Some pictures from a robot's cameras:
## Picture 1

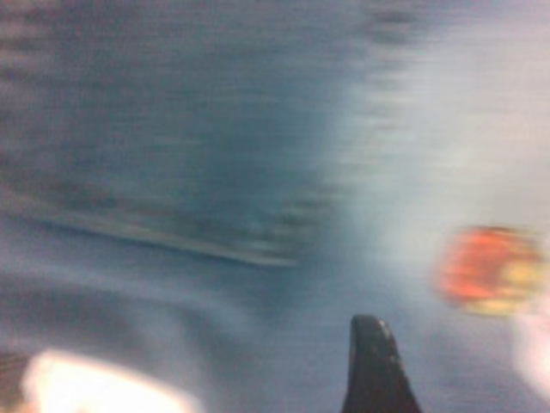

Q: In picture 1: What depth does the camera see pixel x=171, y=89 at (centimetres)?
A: 28.0 cm.
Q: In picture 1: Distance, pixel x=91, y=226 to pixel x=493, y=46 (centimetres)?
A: 24.1 cm.
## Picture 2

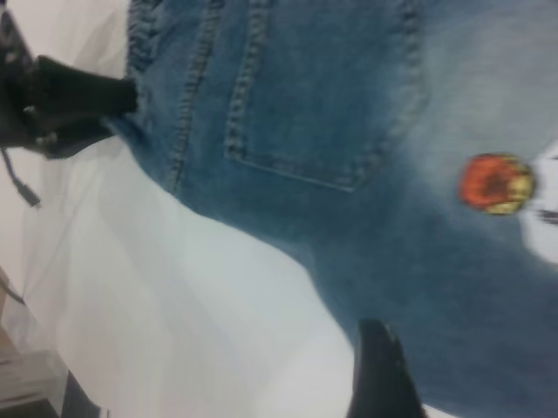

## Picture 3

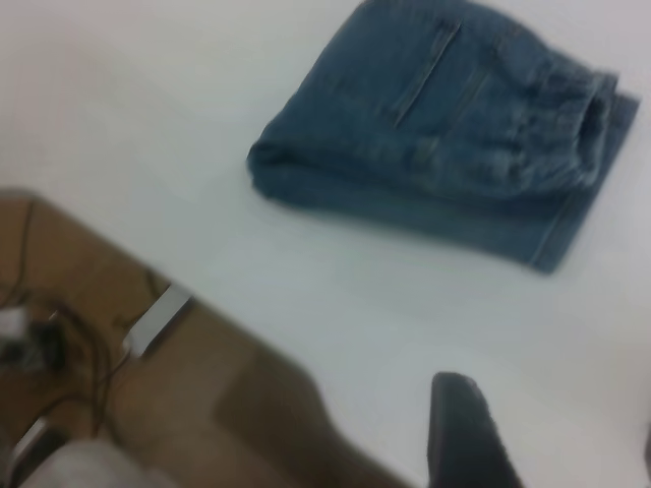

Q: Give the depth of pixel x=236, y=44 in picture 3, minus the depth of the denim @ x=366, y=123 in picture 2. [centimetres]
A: 36.3 cm.
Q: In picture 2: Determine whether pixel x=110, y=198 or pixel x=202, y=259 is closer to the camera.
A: Pixel x=202, y=259.
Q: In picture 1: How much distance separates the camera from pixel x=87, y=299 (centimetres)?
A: 31.8 cm.
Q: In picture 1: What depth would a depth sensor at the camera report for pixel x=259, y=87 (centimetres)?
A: 24.2 cm.
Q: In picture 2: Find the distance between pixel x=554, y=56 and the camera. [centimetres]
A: 19.6 cm.
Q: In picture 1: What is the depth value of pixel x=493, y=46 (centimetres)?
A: 18.0 cm.
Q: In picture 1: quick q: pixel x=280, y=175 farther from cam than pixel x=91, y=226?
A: No.
